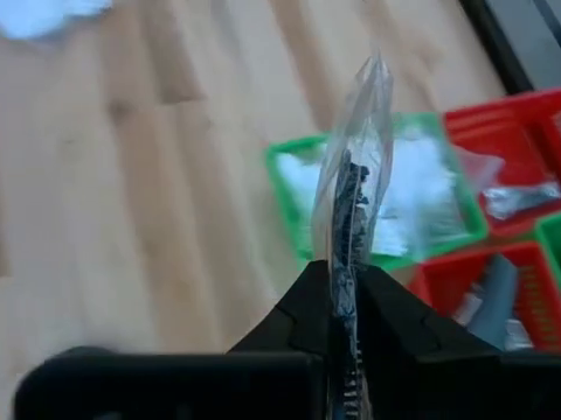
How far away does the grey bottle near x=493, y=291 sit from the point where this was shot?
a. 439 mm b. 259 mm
b
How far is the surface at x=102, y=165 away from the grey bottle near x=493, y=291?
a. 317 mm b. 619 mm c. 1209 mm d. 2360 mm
a
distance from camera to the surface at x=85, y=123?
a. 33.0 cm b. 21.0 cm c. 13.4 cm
a
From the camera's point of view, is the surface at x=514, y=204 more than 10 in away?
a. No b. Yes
b
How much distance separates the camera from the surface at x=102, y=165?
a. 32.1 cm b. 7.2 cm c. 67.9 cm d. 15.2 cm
a
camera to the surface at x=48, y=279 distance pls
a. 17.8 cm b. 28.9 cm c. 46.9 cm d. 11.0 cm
b
